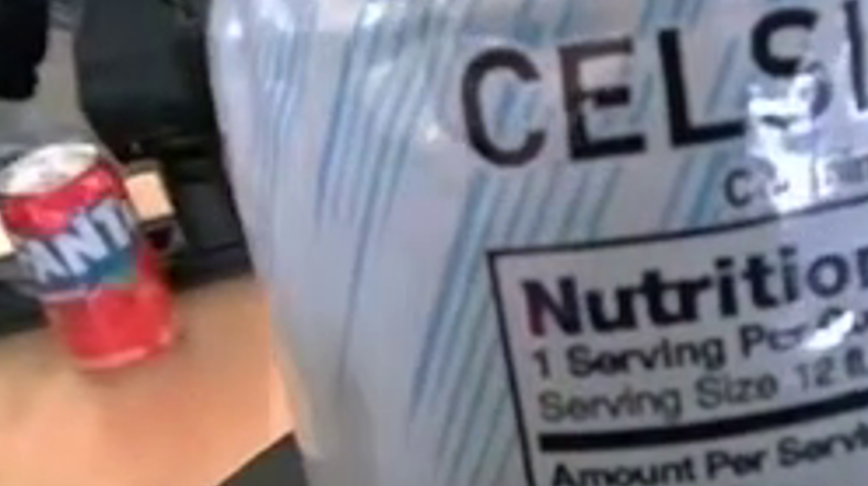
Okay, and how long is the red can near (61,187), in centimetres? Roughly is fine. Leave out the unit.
13

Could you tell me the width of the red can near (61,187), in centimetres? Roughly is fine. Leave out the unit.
6

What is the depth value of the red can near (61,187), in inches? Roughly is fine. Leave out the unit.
23

